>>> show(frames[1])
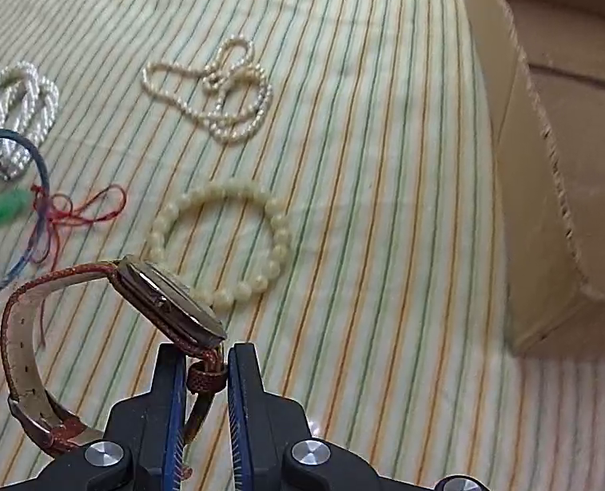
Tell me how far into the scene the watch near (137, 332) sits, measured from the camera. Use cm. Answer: around 18.4 cm
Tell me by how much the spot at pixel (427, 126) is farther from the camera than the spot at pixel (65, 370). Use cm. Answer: around 5.4 cm
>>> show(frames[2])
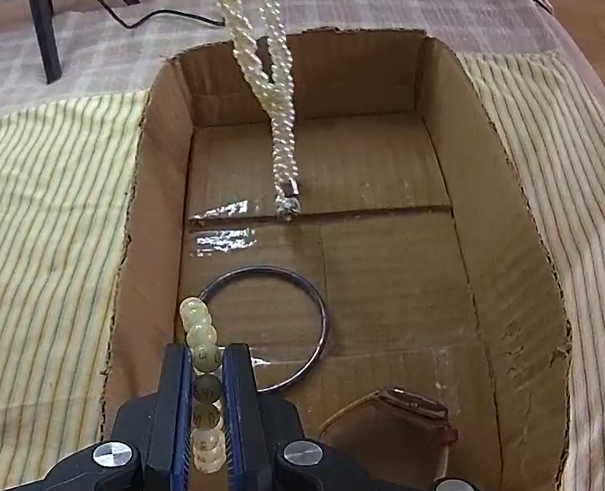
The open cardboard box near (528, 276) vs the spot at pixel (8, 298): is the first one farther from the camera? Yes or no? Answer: no
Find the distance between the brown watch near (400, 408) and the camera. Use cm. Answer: around 18.8 cm
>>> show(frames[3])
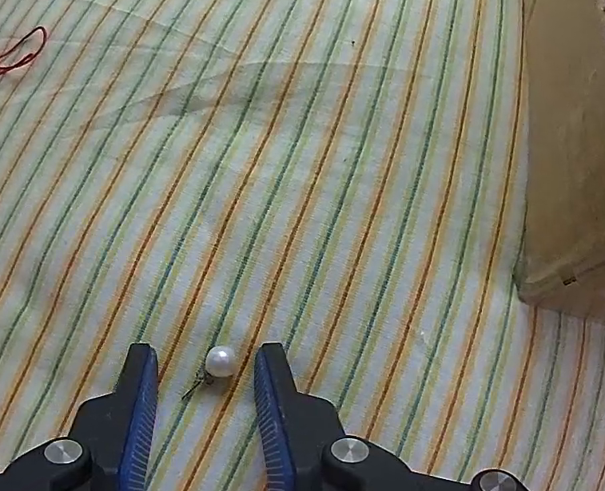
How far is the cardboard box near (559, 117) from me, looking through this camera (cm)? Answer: around 11.5 cm
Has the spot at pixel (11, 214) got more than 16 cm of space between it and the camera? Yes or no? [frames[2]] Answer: yes
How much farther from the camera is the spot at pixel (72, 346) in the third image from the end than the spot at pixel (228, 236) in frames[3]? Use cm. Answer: 4.8 cm
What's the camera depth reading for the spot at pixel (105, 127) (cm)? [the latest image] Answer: around 14.2 cm
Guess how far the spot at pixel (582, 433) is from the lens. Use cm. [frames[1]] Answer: around 16.5 cm
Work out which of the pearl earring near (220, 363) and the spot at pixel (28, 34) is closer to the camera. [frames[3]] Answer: the pearl earring near (220, 363)
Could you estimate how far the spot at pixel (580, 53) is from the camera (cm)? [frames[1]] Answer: around 25.6 cm
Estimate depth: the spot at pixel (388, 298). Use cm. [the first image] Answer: around 19.2 cm
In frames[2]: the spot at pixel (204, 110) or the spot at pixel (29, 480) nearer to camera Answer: the spot at pixel (29, 480)
